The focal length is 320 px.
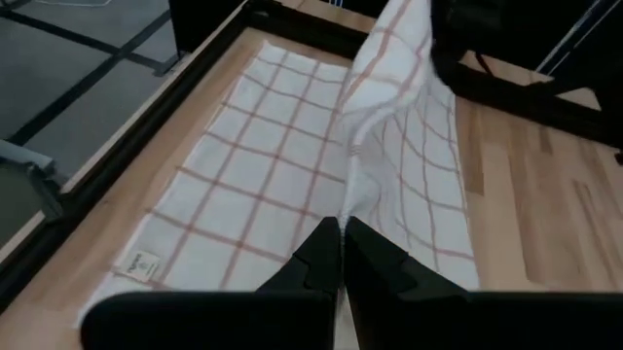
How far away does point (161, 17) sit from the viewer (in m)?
2.189

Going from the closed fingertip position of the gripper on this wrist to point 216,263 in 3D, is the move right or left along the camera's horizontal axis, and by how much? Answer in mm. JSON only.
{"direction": "left", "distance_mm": 113}

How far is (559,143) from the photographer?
0.551 metres

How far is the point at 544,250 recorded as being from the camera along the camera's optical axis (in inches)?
16.17

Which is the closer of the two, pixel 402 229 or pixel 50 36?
pixel 402 229

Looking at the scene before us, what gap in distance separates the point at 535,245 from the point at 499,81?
34.0cm

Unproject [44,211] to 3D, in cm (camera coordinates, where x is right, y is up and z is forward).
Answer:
(-27.0, -3.3, 31.2)

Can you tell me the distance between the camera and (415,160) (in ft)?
1.500

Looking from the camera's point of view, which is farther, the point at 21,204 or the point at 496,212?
the point at 21,204

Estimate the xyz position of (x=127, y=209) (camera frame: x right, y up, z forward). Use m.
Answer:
(-0.210, -0.035, 0.351)

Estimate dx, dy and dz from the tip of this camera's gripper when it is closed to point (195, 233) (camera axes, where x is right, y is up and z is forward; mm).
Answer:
(-142, -43, 238)

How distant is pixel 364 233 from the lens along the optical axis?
89 millimetres

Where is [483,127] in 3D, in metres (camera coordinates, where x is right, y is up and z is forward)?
(0.289, 0.086, 0.536)

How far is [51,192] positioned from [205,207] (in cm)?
15.1

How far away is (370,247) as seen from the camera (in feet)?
0.261

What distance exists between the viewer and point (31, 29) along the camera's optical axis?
187.3 centimetres

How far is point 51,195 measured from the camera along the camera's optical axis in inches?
12.45

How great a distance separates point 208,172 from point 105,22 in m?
2.302

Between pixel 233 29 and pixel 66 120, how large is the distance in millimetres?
1445

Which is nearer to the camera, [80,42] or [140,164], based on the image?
[140,164]

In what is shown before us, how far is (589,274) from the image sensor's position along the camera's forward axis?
399 mm

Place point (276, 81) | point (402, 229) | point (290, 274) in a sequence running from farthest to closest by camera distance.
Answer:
point (276, 81) → point (402, 229) → point (290, 274)

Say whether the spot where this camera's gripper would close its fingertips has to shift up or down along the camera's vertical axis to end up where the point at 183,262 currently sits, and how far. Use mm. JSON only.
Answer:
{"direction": "down", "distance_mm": 69}

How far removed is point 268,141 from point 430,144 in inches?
9.78

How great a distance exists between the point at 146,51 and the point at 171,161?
1.946m

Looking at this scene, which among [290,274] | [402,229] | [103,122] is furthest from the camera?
[103,122]

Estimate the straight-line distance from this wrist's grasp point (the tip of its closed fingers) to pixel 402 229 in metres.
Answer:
0.292
